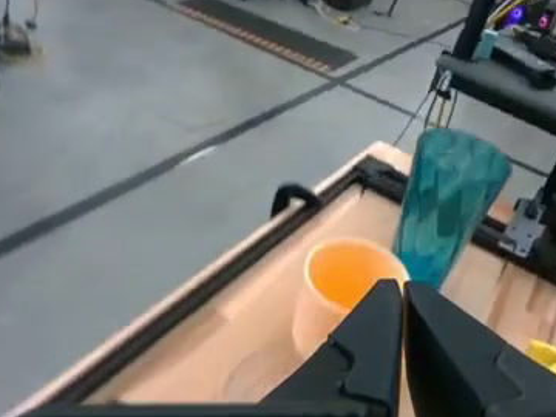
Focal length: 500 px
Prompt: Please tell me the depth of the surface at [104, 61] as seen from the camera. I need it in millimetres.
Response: Approx. 3042 millimetres

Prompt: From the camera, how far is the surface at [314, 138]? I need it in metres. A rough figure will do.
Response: Approx. 2.67 metres

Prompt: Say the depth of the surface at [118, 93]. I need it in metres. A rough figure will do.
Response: Approx. 2.79 metres

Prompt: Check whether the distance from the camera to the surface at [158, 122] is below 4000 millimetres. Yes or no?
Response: Yes

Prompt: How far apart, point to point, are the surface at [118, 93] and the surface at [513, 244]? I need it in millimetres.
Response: Approx. 2444 millimetres

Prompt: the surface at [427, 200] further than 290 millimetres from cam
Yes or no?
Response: Yes

